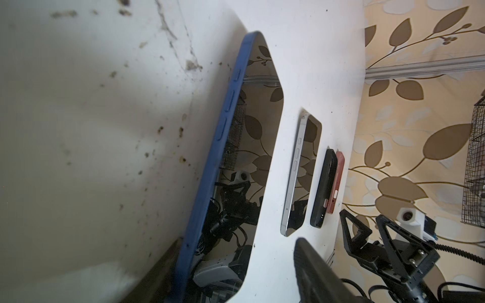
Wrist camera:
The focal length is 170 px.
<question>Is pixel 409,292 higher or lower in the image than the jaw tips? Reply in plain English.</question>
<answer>Pixel 409,292 is lower in the image.</answer>
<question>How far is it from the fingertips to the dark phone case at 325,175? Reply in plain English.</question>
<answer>The gap is 29.5cm.</answer>
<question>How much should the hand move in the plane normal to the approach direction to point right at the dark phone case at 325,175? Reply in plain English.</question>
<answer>It's 17.0cm to the right and 10.2cm down in the gripper's frame.</answer>
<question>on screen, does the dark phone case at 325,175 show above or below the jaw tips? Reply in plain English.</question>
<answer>In the frame, the dark phone case at 325,175 is above the jaw tips.</answer>
